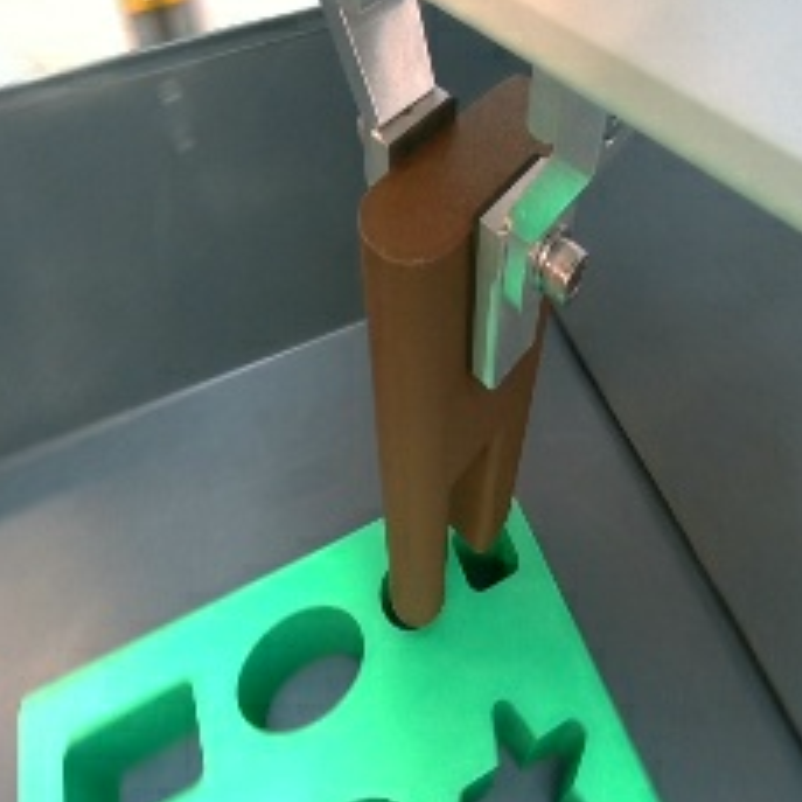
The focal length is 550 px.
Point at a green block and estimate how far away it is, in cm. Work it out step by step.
Position in the image: (411, 744)
Edges: (40, 689), (604, 689)
Span in the image = 604 - 40 = 564 px
True span ≈ 24.2 cm
Distance = focal length * true span / span in the image = 550 * 24.2 / 564 = 23.6 cm
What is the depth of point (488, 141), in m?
0.128
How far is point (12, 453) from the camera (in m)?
0.344
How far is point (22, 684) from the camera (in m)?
0.283
